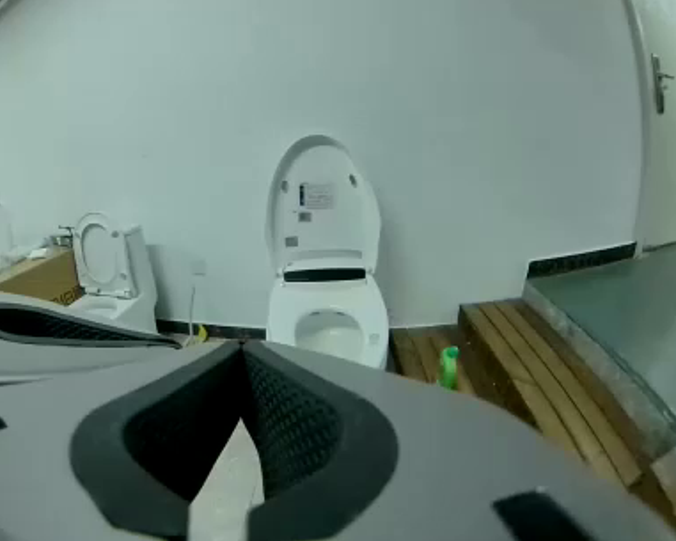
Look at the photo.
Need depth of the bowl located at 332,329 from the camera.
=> 104.7 centimetres
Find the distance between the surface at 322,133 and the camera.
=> 96.3 centimetres
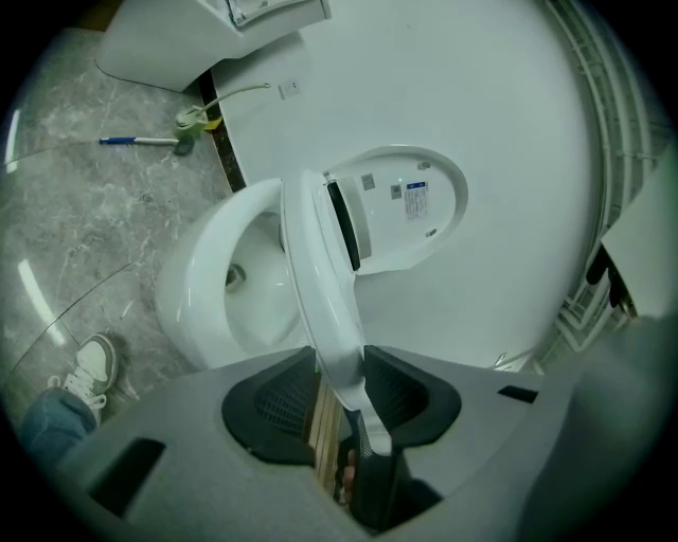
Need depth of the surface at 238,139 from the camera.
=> 53.9 centimetres
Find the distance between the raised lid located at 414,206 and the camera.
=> 54.6 centimetres
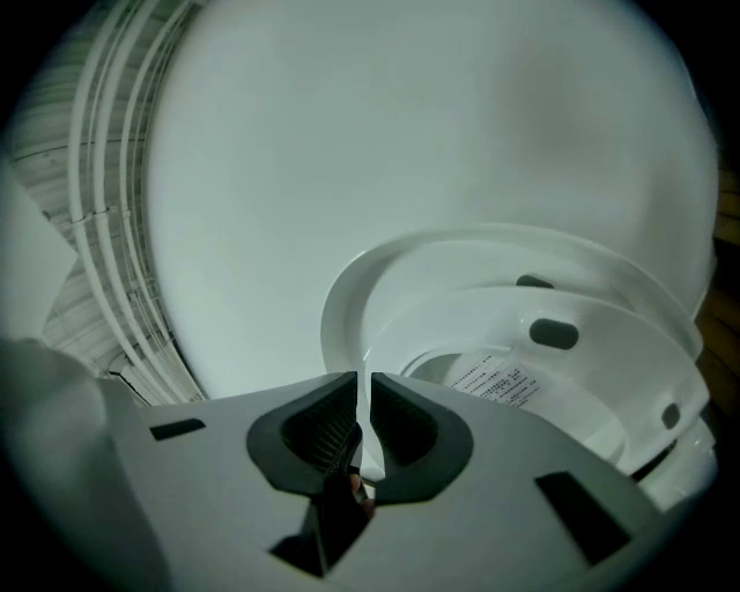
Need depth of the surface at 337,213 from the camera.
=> 21.6 centimetres
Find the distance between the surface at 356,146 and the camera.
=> 17.8 centimetres
